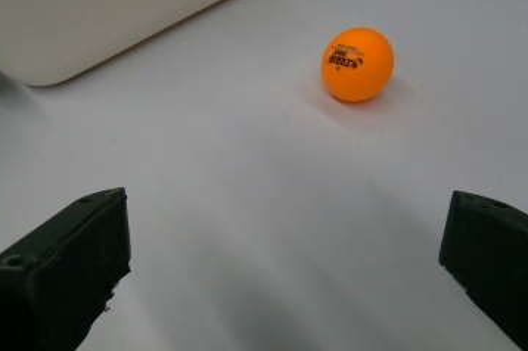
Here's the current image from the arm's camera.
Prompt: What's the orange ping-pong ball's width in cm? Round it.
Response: Looks like 4 cm.

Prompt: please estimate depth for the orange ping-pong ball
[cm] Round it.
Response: Depth: 17 cm.

